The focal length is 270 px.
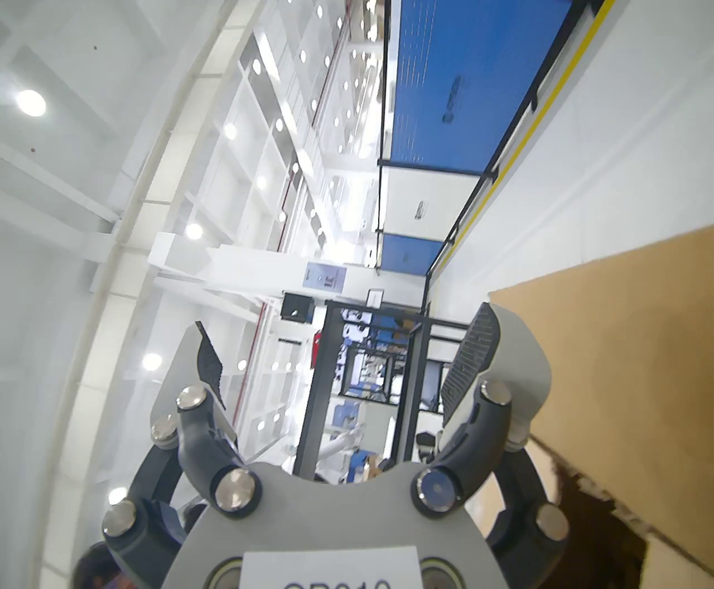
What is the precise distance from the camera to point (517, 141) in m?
2.142

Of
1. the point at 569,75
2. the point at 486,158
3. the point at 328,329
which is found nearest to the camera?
the point at 328,329

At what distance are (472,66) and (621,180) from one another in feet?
4.132

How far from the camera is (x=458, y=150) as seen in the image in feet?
7.635

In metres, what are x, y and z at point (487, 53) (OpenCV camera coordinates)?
(0.891, -1.560, 1.579)

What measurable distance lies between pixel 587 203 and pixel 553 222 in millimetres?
287

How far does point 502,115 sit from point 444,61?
0.635m

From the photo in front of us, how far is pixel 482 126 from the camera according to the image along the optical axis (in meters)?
2.075

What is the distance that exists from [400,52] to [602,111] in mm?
1256

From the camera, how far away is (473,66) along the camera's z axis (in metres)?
1.668

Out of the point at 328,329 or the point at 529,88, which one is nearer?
the point at 328,329

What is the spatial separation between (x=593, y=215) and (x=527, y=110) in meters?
1.345

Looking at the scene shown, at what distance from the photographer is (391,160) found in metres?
2.573

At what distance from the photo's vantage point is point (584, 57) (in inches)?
51.08

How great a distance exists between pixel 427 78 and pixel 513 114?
72.9cm

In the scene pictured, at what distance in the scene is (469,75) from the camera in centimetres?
172.7

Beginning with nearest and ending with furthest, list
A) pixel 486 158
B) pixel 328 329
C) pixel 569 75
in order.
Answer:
1. pixel 328 329
2. pixel 569 75
3. pixel 486 158

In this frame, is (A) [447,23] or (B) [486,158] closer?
(A) [447,23]

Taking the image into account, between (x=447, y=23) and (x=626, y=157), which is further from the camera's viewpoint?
(x=447, y=23)

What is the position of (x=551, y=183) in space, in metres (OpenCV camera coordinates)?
(1.254, -0.701, 1.577)

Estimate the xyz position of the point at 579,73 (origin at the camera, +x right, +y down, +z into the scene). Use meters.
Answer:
(1.306, -1.271, 1.345)

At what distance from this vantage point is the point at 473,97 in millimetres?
1866

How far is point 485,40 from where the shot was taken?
1.510 m
